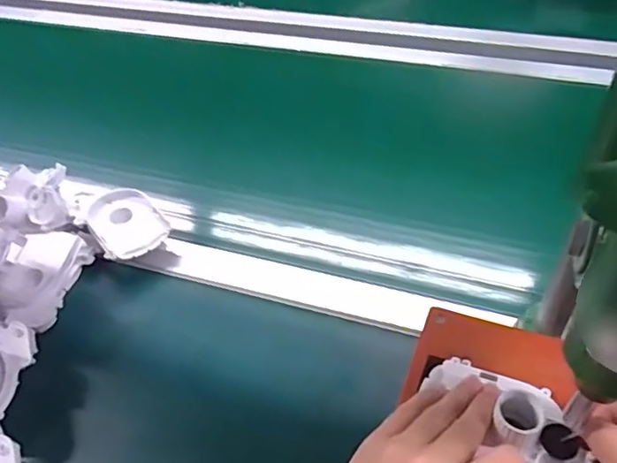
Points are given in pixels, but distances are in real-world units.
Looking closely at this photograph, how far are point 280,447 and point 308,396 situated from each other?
0.049 metres

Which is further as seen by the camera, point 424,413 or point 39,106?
point 39,106

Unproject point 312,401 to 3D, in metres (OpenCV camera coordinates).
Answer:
(0.003, 0.146, 0.473)

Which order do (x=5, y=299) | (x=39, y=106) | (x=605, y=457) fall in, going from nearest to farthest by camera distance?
(x=605, y=457) < (x=5, y=299) < (x=39, y=106)

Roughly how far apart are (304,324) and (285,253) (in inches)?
2.85

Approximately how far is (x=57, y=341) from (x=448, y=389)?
320 mm

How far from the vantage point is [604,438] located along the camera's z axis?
0.926ft

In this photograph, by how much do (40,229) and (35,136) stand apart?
1034 millimetres

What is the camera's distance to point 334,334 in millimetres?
521

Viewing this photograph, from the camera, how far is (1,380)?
1.367 feet

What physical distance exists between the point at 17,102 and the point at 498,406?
4.458 ft

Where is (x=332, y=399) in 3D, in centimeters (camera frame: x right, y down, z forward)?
(2.1, 14.5, 47.4)

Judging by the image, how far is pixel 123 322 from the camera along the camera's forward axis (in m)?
0.478

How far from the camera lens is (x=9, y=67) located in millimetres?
1270

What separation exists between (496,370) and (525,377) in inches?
0.73

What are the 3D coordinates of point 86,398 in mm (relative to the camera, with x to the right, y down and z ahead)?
(-177, 133, 438)

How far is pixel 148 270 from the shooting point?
52.6cm

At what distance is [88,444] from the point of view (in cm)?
41.6

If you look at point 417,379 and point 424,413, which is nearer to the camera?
point 424,413

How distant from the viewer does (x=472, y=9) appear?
1452mm

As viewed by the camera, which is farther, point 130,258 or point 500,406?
point 130,258

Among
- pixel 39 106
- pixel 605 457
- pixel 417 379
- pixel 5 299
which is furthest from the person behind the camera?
pixel 39 106

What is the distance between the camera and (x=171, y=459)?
425 mm
